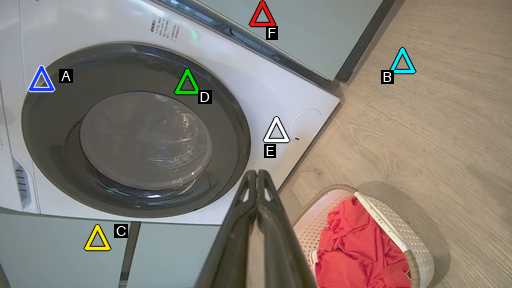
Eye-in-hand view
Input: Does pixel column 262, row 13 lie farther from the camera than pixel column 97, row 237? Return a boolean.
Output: False
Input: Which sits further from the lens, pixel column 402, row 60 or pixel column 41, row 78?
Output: Pixel column 402, row 60.
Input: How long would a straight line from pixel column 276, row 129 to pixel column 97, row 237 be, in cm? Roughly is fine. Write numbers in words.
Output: Sixty-eight centimetres.
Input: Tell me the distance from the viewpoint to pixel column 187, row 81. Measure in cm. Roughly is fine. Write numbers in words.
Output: Forty-one centimetres.
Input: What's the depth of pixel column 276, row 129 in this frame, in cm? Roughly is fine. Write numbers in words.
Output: Fifty-eight centimetres.
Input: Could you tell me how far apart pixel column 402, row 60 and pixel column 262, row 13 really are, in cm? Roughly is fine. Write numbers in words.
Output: Thirty-seven centimetres.
